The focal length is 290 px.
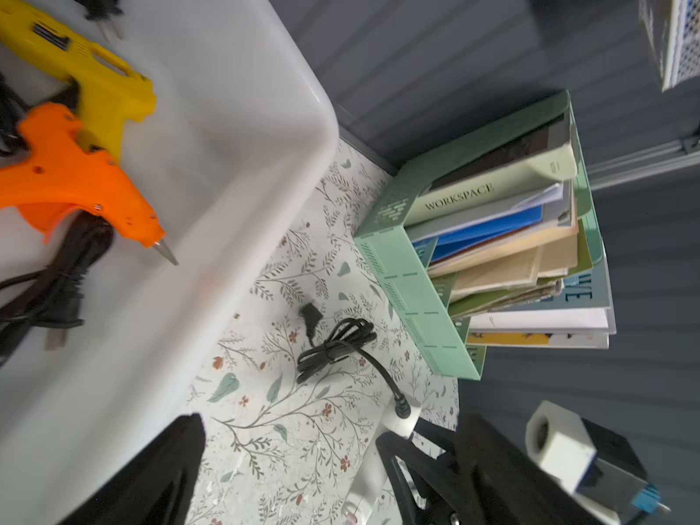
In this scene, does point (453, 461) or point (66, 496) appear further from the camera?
point (453, 461)

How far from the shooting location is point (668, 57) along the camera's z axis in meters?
0.26

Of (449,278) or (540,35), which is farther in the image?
(449,278)

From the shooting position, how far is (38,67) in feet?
0.67

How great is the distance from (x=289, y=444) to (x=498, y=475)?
0.31 m

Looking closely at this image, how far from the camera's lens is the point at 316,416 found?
0.36m

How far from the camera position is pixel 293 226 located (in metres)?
0.38

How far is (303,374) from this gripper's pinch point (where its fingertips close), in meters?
0.27

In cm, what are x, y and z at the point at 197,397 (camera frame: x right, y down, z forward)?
(-14.3, 11.7, 26.2)

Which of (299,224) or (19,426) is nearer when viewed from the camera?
(19,426)

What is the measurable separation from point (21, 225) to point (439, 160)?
0.53m

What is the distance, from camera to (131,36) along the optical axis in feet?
0.86

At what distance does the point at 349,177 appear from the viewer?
0.48m

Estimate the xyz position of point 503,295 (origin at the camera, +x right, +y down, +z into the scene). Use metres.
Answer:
(0.232, 0.047, 0.473)

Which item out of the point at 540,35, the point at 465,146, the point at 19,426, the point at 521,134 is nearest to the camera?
the point at 19,426

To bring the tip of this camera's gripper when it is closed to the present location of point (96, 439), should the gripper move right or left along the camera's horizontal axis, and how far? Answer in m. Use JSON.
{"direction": "left", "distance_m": 0.122}

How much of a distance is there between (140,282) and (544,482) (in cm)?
28.2

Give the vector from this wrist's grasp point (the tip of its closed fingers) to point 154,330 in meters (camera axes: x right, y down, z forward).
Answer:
(-0.122, -0.008, 0.090)

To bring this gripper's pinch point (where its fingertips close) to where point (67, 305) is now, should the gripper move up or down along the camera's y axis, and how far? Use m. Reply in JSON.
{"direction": "up", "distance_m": 0.023}

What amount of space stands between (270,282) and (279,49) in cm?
21.7

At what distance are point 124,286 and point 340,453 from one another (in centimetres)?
31.8

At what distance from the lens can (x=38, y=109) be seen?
173 mm

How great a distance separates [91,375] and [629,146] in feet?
2.74

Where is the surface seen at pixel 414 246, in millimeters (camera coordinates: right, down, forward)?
(100, -24, 479)

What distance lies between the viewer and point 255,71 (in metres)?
0.27

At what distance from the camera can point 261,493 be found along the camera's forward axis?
29.7cm

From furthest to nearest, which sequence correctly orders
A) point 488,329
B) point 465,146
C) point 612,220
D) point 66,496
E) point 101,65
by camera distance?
1. point 612,220
2. point 488,329
3. point 465,146
4. point 101,65
5. point 66,496
